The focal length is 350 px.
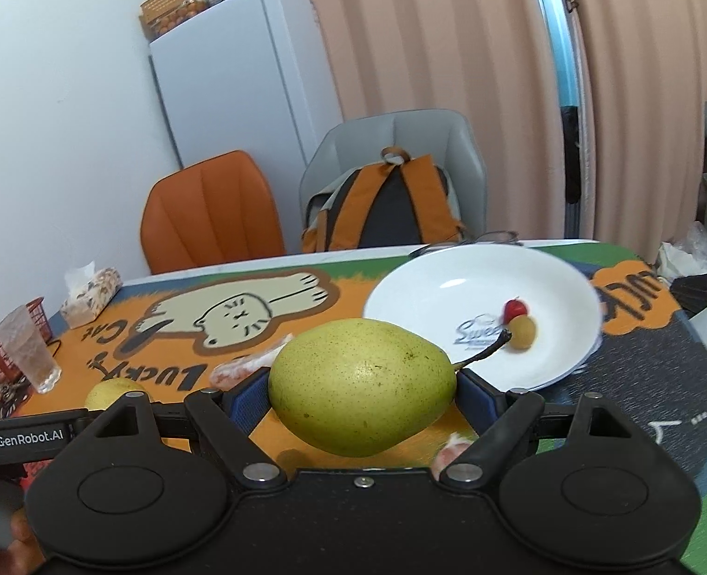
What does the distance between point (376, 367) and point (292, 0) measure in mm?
1282

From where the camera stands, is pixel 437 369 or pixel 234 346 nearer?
pixel 437 369

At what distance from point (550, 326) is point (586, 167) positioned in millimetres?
1368

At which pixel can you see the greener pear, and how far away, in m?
[360,386], 0.109 m

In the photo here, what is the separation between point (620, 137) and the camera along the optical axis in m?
1.06

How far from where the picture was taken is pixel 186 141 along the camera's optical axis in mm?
1067

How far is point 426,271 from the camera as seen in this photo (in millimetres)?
347

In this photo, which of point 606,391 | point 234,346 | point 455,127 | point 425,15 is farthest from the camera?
point 425,15

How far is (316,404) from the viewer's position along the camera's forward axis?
0.11 m

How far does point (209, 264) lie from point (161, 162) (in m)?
0.43

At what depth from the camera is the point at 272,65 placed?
2.928 feet

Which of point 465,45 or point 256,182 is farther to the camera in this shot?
point 465,45

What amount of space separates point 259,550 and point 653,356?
31.9 cm

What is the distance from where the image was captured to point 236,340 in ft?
1.23

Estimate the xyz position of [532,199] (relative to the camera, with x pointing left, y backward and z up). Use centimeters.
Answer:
(-79.0, -135.7, 39.3)

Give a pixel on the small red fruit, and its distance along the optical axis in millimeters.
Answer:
[515, 310], 274 millimeters

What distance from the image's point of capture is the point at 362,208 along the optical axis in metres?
0.71

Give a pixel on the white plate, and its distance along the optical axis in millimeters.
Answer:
[446, 288], 339 millimeters

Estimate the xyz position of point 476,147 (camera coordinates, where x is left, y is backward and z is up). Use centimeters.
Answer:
(-26.2, -67.1, 30.3)

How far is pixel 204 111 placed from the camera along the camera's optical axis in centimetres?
100.0
